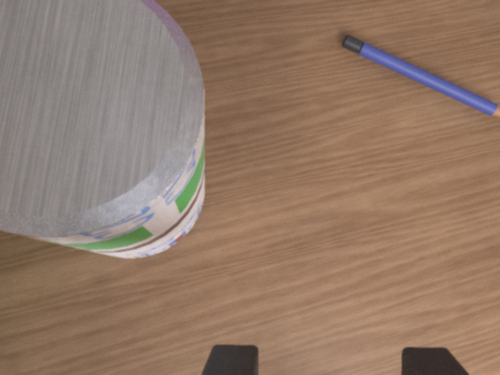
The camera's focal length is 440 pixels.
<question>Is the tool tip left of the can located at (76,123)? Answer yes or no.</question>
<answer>no</answer>
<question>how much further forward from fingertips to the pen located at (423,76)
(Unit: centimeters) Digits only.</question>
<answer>13.4</answer>
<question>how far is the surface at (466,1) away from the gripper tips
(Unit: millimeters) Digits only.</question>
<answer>244</answer>
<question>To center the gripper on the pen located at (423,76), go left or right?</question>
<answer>right</answer>
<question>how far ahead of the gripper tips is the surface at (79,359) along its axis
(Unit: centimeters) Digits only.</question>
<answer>7.4</answer>
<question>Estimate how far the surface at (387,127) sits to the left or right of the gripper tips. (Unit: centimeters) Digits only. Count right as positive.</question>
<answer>+4.4</answer>
